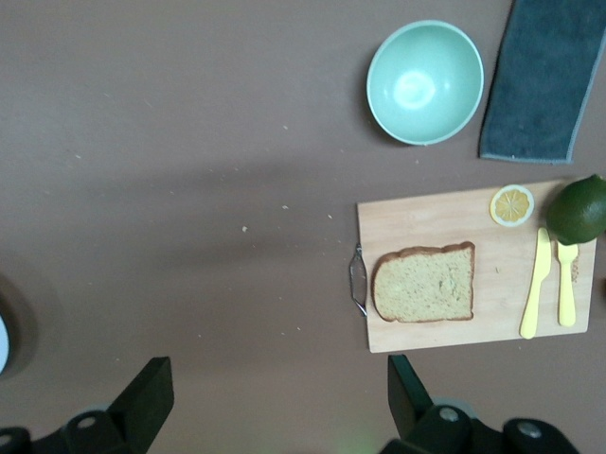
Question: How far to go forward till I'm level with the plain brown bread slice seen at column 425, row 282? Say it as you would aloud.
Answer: thirty-six centimetres

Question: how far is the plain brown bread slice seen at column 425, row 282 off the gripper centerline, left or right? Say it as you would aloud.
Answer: nineteen centimetres right

